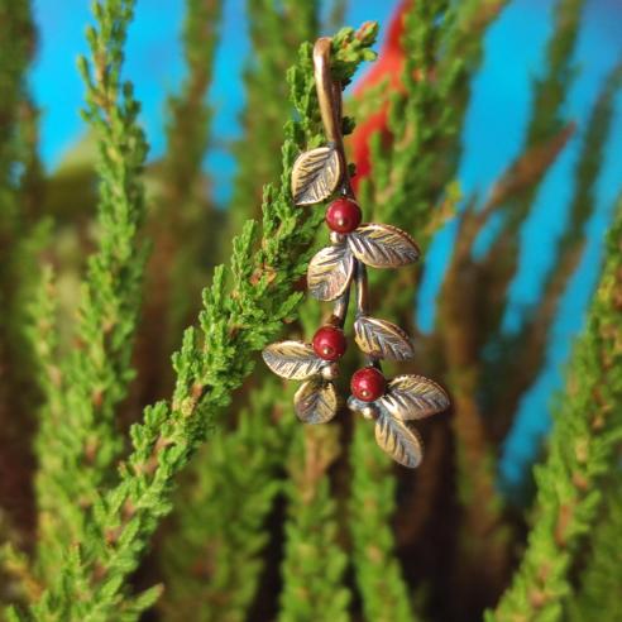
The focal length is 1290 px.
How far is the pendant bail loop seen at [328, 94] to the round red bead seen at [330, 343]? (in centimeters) About 3.0 cm.
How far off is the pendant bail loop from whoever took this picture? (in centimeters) About 14.0 cm.
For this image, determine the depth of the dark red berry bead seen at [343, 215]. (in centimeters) About 14.5 cm.
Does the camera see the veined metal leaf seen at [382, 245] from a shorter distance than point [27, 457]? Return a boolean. True
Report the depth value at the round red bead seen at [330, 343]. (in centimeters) About 15.1 cm.
